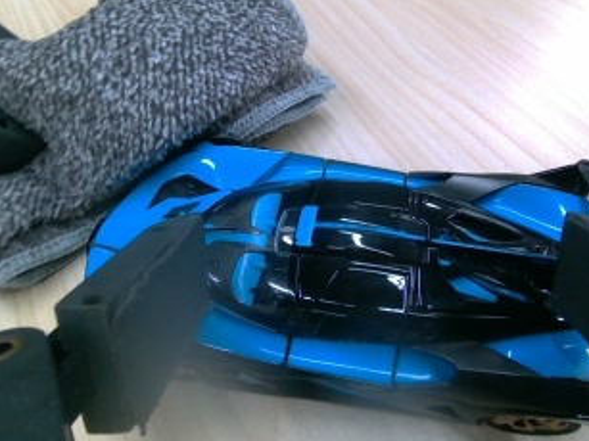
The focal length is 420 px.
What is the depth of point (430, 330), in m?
0.094
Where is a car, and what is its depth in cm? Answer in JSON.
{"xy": [380, 267], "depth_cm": 9.8}
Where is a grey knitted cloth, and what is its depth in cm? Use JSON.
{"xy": [175, 66], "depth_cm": 12.1}
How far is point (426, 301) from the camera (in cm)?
9.6
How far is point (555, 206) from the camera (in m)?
0.113
